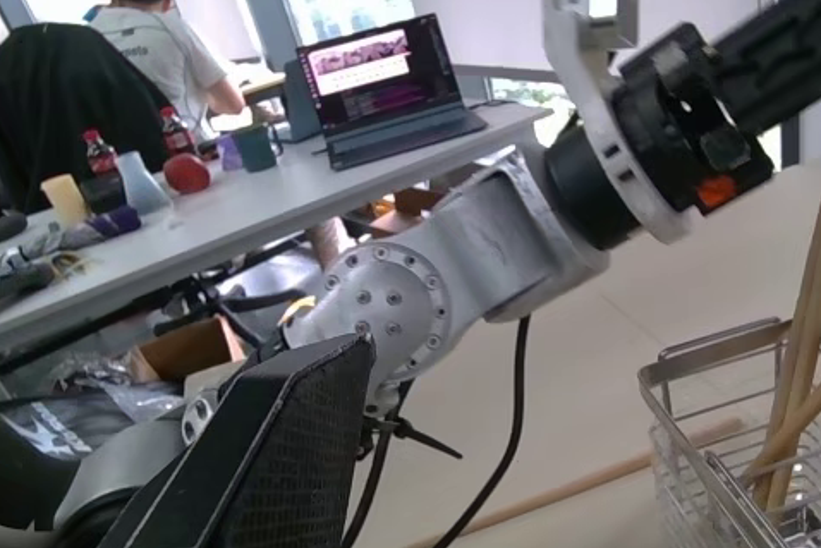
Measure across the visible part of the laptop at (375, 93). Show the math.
Real size ≈ 31.0 cm
Edges: (316, 111), (455, 70)
Size in the image = √((455 − 316)² + (111 − 70)²) = 145 px
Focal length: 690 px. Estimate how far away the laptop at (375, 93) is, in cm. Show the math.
Depth = focal length × real size ÷ size in the image = 690 × 31.0 ÷ 145 = 147.5 cm
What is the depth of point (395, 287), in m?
0.260
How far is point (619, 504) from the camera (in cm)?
41.3
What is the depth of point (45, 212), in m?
1.464
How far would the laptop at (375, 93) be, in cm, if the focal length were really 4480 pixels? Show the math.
Depth = focal length × real size ÷ size in the image = 4480 × 31.0 ÷ 145 = 957.8 cm
